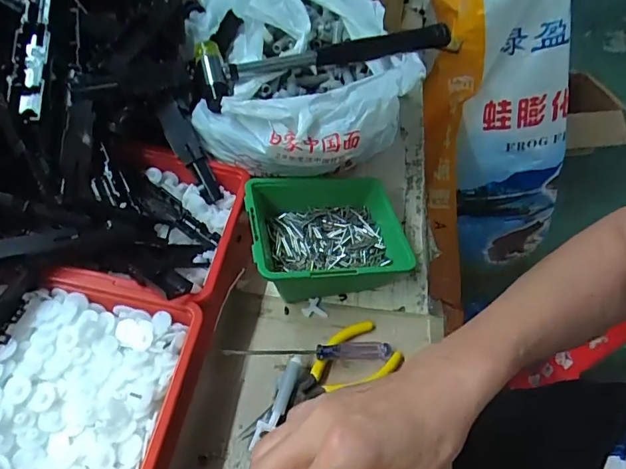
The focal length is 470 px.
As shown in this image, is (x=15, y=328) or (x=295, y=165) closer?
(x=15, y=328)

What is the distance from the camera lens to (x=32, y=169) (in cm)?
32.6

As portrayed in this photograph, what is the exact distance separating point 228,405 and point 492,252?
71.8cm

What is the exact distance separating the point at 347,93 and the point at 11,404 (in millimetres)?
317

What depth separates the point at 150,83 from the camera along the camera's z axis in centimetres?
40.2

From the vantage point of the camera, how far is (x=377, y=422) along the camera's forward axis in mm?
235

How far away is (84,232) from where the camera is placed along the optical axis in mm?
334

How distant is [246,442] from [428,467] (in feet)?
0.425

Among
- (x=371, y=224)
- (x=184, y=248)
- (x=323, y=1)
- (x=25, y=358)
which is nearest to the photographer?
(x=25, y=358)

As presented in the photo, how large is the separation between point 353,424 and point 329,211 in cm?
23.2

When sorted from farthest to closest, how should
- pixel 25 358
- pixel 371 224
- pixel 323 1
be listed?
pixel 323 1 > pixel 371 224 > pixel 25 358

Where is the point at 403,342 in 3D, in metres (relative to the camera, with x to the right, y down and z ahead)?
(0.071, 0.085, 0.370)

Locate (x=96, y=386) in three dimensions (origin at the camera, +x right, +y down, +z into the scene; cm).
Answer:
(-13.5, 9.5, 29.4)

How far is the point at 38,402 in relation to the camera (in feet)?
0.931

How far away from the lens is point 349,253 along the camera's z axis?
400 millimetres

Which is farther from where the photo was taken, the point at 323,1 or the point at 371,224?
the point at 323,1

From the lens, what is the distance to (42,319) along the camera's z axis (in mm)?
310

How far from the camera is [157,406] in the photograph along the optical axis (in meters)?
0.297

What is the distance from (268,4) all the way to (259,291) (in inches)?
11.21

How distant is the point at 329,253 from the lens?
40.7cm

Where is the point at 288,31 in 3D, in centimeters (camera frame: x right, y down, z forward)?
(-2.5, -20.3, 47.2)

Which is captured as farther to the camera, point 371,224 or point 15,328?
point 371,224

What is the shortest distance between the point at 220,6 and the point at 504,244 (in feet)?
2.265
